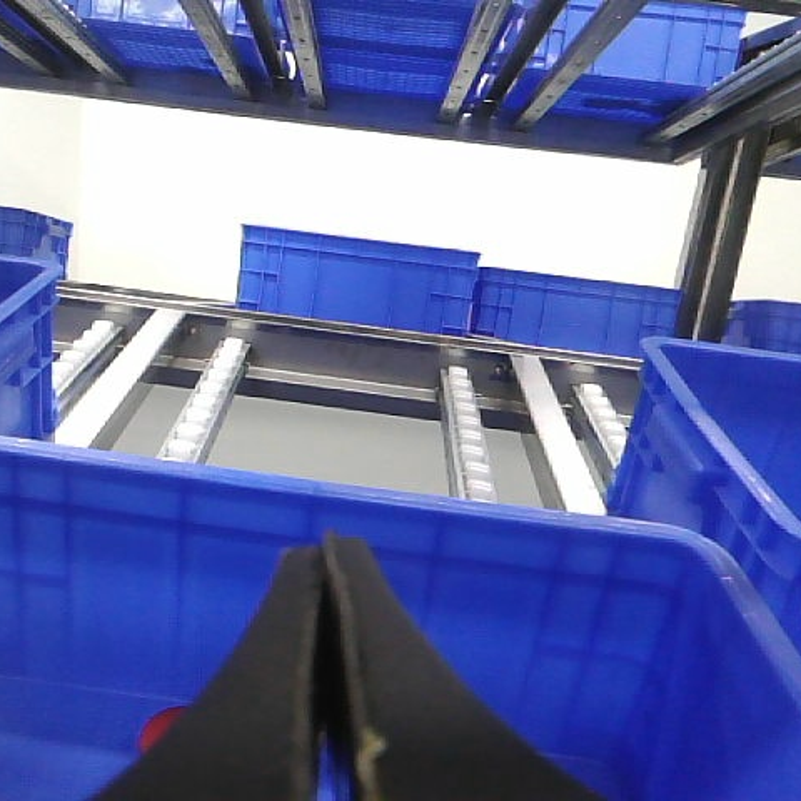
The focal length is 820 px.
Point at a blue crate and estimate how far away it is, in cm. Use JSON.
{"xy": [364, 282], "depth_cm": 128.6}
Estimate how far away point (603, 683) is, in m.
0.447
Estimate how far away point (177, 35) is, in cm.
143.2
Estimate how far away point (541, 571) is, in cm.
42.4
